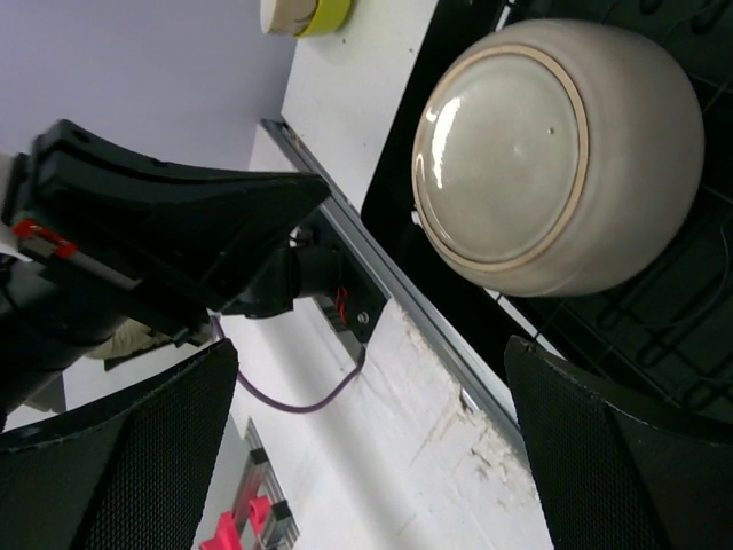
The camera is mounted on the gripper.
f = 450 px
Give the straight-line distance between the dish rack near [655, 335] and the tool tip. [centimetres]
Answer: 19 cm.
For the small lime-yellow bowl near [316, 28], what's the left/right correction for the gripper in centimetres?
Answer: 6 cm to the left.
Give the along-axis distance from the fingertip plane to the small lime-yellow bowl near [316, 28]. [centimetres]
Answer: 43 cm.
